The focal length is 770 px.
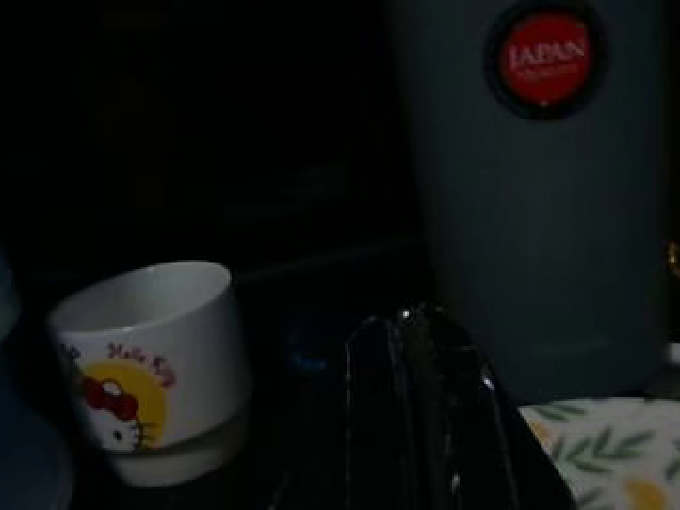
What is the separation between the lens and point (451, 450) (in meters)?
0.074

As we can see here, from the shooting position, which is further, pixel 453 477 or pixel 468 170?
pixel 468 170

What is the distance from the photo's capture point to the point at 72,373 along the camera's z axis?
1.052 ft

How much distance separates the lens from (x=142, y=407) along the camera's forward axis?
318 millimetres

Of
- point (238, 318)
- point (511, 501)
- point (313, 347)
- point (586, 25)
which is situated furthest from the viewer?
point (313, 347)

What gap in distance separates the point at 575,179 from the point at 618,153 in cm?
2.1

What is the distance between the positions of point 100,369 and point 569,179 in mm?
205

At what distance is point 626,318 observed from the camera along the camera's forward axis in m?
0.332

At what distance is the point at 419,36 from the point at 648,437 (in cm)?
16.8

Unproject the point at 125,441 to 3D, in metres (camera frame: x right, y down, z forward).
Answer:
(-0.090, 0.078, 0.323)

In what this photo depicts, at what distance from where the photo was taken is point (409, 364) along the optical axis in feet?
0.301

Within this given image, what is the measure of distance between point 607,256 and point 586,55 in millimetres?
86

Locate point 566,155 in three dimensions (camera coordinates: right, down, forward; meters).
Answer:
(0.089, -0.040, 0.299)

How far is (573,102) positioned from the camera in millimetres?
291

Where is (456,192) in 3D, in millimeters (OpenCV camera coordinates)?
(48, -26, 315)

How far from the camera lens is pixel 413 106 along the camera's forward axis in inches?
12.35

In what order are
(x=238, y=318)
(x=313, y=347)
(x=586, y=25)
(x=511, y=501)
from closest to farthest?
(x=511, y=501)
(x=586, y=25)
(x=238, y=318)
(x=313, y=347)

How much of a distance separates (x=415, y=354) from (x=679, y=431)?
7.51 inches

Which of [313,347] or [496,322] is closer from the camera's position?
[496,322]

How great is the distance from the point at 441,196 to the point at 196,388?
13.1 centimetres

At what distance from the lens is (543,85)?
0.288 m

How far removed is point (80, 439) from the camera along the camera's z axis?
0.369 metres
